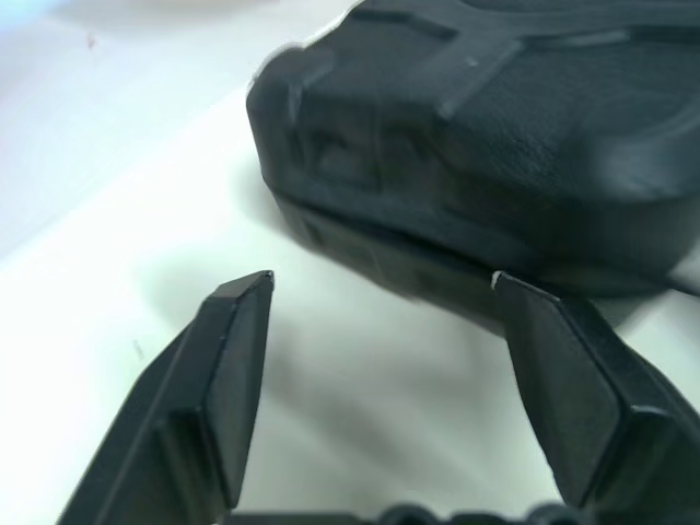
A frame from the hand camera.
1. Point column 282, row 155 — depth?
13.8 centimetres.
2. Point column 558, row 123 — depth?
8.2 centimetres.
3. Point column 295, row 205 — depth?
14.6 centimetres.
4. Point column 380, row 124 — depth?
10.5 centimetres.
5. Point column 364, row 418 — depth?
12.4 centimetres.
